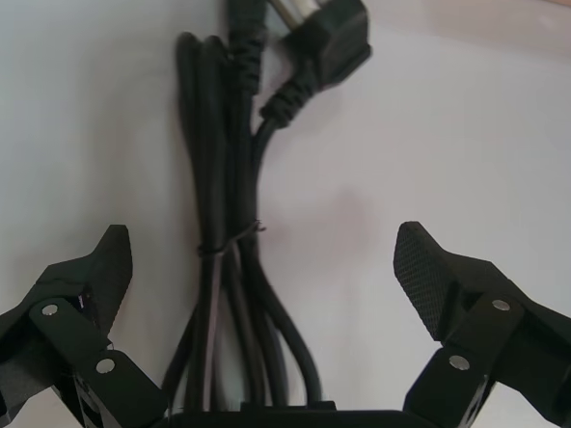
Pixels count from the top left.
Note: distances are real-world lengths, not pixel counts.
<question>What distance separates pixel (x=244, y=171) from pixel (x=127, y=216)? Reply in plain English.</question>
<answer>Pixel (x=127, y=216) lies at a distance from pixel (x=244, y=171) of about 5.0 centimeters.</answer>
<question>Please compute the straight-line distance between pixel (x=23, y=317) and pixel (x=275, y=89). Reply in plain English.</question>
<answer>In the real scene, pixel (x=23, y=317) and pixel (x=275, y=89) are separated by 12.2 centimeters, point to point.</answer>
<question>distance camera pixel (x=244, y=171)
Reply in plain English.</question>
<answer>Seen from the camera, pixel (x=244, y=171) lies at a depth of 15.4 centimeters.</answer>
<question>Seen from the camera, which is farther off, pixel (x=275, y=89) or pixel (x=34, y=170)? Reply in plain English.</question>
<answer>From the camera's viewpoint, the farther of pixel (x=275, y=89) and pixel (x=34, y=170) is pixel (x=275, y=89).</answer>
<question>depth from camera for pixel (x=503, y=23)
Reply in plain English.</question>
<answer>The estimated depth of pixel (x=503, y=23) from the camera is 22.3 centimeters.</answer>
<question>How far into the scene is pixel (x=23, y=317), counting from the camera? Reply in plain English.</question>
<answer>The camera is separated from pixel (x=23, y=317) by 9.2 centimeters.</answer>
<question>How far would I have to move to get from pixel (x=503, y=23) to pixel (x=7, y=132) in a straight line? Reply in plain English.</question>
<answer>The vector from pixel (x=503, y=23) to pixel (x=7, y=132) has a length of 23.4 centimeters.</answer>
